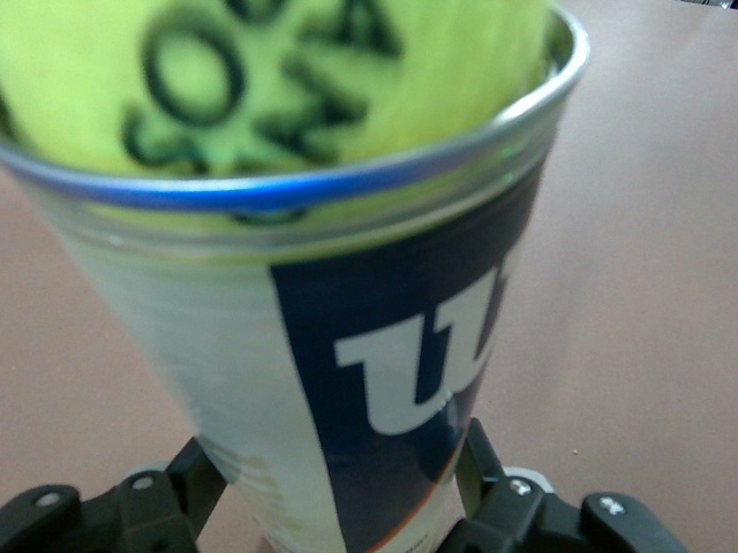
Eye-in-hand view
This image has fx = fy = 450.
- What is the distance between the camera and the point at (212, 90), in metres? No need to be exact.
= 0.05
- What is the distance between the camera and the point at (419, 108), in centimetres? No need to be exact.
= 6
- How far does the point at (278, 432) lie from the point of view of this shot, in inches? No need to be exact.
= 3
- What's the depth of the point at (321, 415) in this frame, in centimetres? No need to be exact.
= 7
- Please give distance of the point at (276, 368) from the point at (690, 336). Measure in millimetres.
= 318
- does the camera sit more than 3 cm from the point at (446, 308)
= yes
